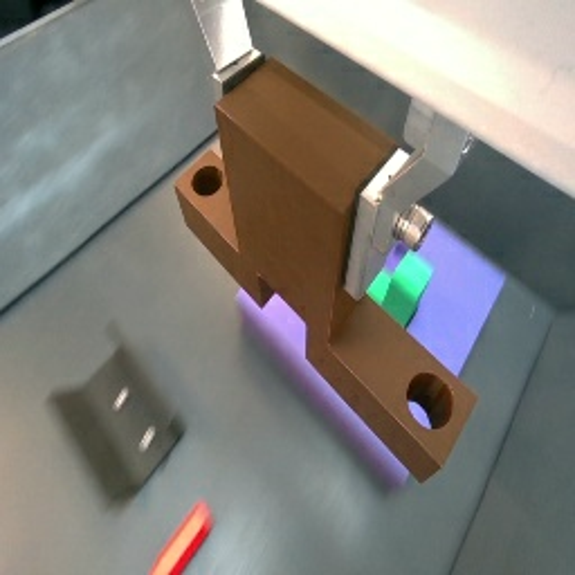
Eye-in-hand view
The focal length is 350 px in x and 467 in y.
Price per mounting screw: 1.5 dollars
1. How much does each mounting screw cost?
Each mounting screw costs 1.5 dollars.
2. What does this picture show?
It shows a gripper holding a brown part with holes over a grey bin containing a few other colourful pieces.
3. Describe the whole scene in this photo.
A metal gripper holds a brown part with a round hole in each of its two side flanges, above the floor of a grey bin. Below it lie purple pieces, a green piece, a dark slotted bracket and part of a red object. A pale, out-of-focus surface crosses the upper right corner.
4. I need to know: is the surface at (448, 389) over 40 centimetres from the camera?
No
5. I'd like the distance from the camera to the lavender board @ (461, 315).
39.8 centimetres
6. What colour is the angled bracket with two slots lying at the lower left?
Dark grey
